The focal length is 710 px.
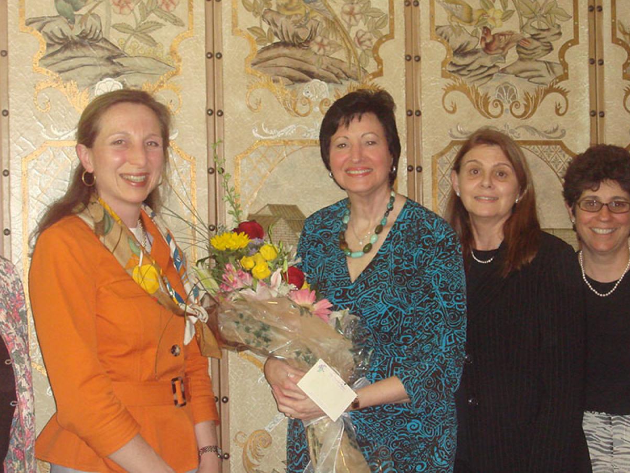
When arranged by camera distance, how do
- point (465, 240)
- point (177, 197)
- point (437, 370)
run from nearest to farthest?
point (437, 370), point (465, 240), point (177, 197)

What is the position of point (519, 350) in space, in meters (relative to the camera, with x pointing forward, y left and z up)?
(2.14, -0.62, -0.34)

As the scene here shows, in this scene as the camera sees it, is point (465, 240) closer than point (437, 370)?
No

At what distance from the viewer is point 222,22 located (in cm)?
287

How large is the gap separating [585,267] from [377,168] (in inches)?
33.6

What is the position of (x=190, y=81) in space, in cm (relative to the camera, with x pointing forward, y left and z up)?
(286, 51, 63)

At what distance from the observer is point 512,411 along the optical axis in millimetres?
2133

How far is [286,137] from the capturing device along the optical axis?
293cm

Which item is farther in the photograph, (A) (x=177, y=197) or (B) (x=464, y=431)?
(A) (x=177, y=197)

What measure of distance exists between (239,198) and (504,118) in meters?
1.20

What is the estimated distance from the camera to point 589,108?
3.12 metres

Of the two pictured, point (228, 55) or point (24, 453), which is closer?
point (24, 453)

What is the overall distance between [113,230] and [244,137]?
103 centimetres

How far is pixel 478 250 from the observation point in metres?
2.34

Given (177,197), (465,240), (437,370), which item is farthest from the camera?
(177,197)

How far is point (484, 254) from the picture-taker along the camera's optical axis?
7.56 feet

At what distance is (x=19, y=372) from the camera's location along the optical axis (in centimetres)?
201

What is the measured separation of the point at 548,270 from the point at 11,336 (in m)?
1.60

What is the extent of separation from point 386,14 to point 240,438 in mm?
1863

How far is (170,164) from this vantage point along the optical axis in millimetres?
2820

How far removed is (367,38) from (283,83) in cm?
40

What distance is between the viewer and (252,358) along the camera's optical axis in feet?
9.50

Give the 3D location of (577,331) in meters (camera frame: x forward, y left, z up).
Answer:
(2.14, -0.79, -0.29)
